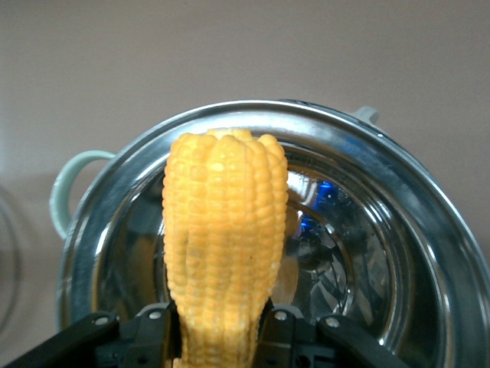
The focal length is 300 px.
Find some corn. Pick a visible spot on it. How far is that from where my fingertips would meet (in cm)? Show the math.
Where the fingertips would meet: pixel (227, 293), depth ≈ 16.4 cm
Corn: pixel (226, 231), depth ≈ 10.3 cm
Forward = object depth − fingertip depth = 10.3 − 16.4 = -6.1 cm
Right of the fingertips ≈ 0.4 cm
Down from the fingertips ≈ -4.4 cm
Straight-line distance = √(forward² + right² + down²) = √((-6.1)² + 0.4² + (-4.4)²) = 7.5 cm
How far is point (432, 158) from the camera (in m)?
0.256
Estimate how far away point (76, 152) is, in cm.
34.9
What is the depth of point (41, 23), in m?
0.371
